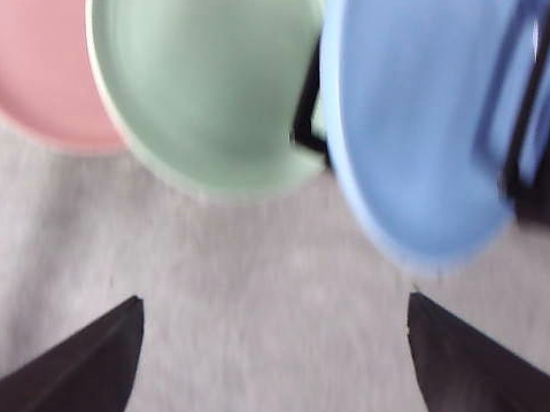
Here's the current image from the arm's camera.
Question: How far does the TCP still need to travel forward to reach the level of the pink plate @ [23, 40]? Round it.
Answer: ~12 in

Question: Figure out the distance from the fingertips to the blue plate @ [436, 86]. Round it.
Answer: ~7 in

Question: Need to align with the pink plate @ [23, 40]: what's my horizontal and vertical correction? Round it.
Answer: Left 7 in, up 1 in

Question: How far away along the pointing direction is the green plate @ [202, 52] from the gripper fingertips? Round it.
Answer: ~9 in

Question: Relative to the gripper, is the green plate @ [202, 52] on the left? (Y/N)
Answer: Y

